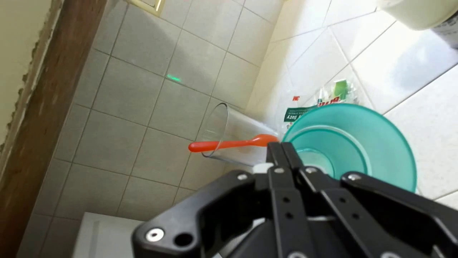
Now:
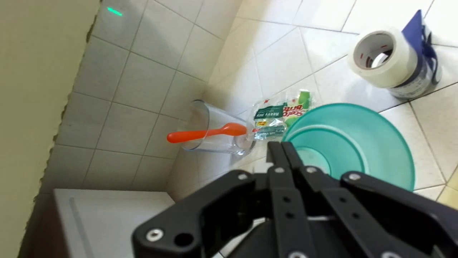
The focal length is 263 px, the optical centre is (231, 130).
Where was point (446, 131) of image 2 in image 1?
out of view
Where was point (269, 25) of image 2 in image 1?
[300, 37]
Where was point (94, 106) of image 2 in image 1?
[131, 130]
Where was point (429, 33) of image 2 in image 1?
out of view
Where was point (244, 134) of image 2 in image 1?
hidden
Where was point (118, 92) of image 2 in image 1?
[154, 117]
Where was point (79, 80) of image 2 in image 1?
[117, 105]
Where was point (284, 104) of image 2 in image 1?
[319, 100]
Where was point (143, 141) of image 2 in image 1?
[179, 170]
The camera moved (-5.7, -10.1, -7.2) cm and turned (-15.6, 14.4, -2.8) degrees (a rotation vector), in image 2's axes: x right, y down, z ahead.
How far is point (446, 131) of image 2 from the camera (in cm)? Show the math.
Same point in image 1: out of view, so can't triangulate
Depth by eye: about 30.9 cm
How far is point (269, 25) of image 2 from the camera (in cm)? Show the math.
Same point in image 1: (300, 37)
Lens distortion: small
Corrected for the turn = (300, 37) rotated by (15.6, -14.4, 2.8) degrees = (244, -47)
Shift in y = -47 - 25 = -72 px
Pixels from centre = -47 - 130 = -177 px
Depth = (focal length * move down - pixels from centre * move ahead) / shift = (263 * (-10.1) - (-177) * (-7.2)) / (-72) = (-2656.3 - 1274.4) / (-72) = -3930.7 / (-72) = 54.6 cm
